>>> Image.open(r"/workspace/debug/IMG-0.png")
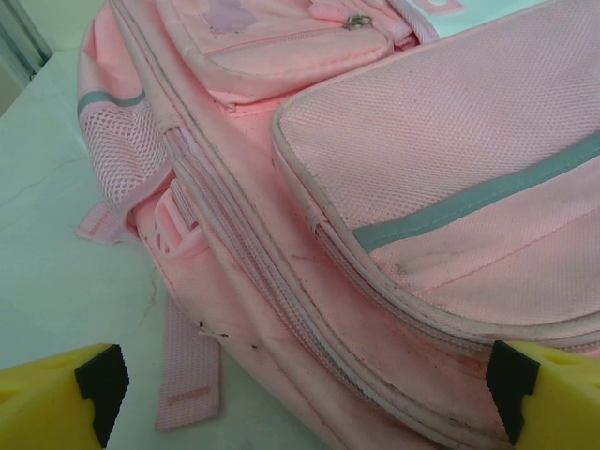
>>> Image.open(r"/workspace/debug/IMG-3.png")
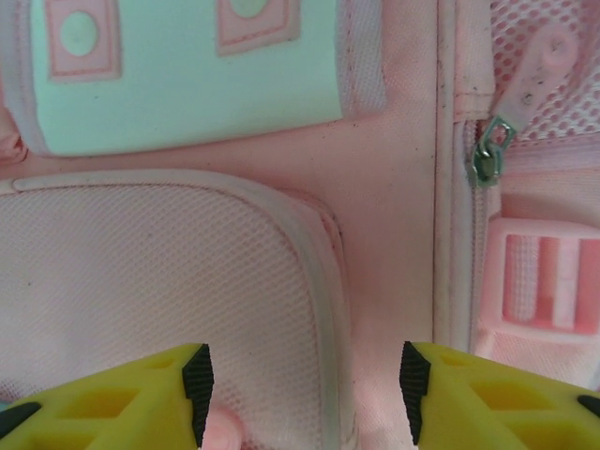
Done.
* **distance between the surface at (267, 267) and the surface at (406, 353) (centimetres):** 4.1
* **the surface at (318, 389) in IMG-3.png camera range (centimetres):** 9.9
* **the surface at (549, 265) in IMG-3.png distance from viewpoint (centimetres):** 10.0
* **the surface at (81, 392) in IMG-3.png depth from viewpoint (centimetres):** 6.7
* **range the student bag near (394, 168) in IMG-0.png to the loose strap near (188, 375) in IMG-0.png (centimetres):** 12.1
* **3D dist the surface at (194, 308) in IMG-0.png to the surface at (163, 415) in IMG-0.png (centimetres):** 4.5
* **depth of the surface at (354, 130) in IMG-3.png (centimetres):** 10.8
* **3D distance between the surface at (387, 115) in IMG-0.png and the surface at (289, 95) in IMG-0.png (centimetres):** 5.2
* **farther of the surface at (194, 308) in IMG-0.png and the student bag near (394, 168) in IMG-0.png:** surface at (194, 308) in IMG-0.png
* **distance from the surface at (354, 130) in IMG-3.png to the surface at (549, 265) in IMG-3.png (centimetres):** 6.5
